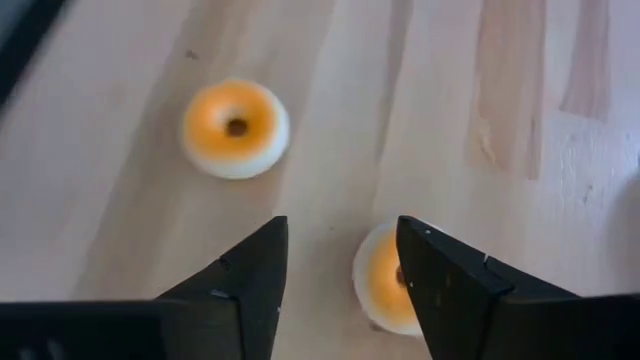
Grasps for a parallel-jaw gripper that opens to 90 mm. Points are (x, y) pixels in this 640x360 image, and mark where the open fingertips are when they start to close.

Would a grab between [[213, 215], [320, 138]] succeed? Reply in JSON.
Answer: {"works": false, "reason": "slips"}

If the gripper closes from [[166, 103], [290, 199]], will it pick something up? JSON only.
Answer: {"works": true}

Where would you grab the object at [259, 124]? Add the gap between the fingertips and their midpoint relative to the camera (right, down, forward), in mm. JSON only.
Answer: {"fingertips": [[166, 160], [306, 116]], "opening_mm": 70, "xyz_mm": [-38, -20, 159]}

